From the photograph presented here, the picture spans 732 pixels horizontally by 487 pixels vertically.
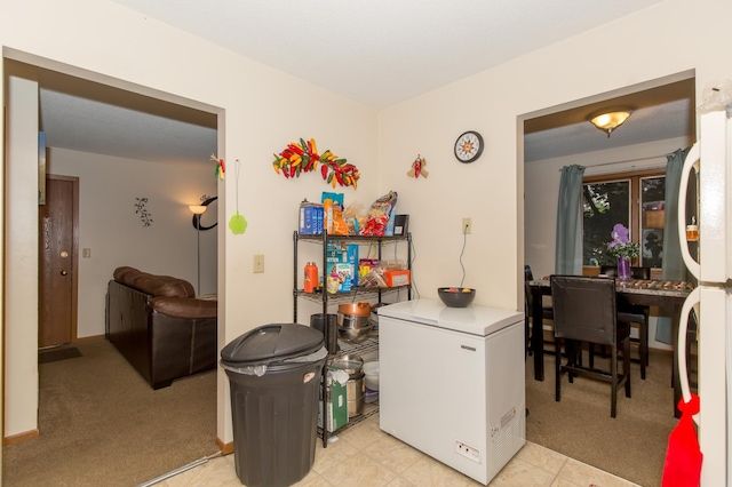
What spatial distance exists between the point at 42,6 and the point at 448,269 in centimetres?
256

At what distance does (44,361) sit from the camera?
3742mm

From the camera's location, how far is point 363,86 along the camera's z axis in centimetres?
263

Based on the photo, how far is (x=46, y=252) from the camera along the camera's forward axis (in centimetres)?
432

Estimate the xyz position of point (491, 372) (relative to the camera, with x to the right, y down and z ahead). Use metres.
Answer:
(0.64, 0.65, 1.85)

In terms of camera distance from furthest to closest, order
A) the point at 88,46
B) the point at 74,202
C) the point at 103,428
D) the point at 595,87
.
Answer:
the point at 74,202 → the point at 103,428 → the point at 595,87 → the point at 88,46

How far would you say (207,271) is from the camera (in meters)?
5.73

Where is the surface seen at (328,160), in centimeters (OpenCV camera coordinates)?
(-27, -60, 263)

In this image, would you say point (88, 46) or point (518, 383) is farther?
point (518, 383)

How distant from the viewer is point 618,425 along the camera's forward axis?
244 cm

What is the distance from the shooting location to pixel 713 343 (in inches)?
45.8

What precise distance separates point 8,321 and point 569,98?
11.7 ft

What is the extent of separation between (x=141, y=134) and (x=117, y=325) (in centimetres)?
212

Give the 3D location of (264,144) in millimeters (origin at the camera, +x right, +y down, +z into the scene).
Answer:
(-643, -628, 2312)

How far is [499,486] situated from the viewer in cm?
183

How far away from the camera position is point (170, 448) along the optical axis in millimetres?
2191

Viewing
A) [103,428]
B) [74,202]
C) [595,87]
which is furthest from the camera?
[74,202]

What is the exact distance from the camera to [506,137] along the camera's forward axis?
7.66 feet

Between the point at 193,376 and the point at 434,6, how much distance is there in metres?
3.39

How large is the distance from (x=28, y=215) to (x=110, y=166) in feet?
9.43

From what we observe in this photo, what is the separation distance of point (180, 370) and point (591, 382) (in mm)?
3580

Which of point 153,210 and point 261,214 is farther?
point 153,210

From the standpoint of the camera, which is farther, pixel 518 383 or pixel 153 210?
pixel 153 210
